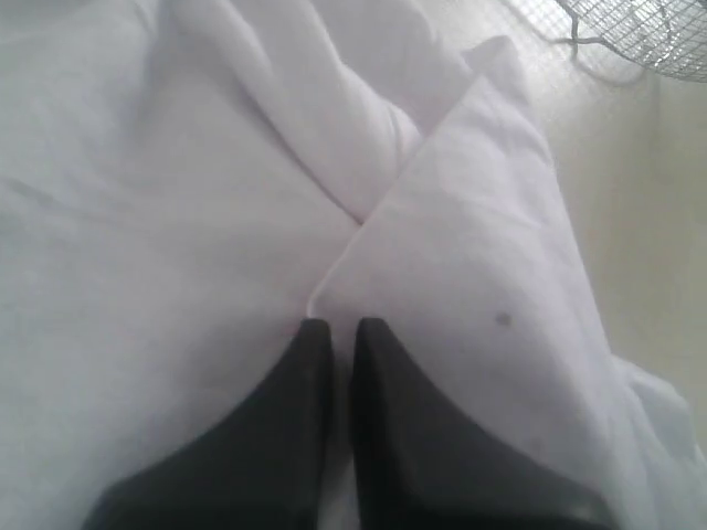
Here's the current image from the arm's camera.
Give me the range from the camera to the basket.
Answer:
around 0.284 m
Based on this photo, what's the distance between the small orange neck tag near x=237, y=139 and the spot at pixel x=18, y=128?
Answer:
small orange neck tag not visible
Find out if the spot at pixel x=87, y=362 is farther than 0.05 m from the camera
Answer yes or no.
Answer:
yes
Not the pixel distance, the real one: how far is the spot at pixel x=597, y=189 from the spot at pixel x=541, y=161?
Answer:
around 0.056 m
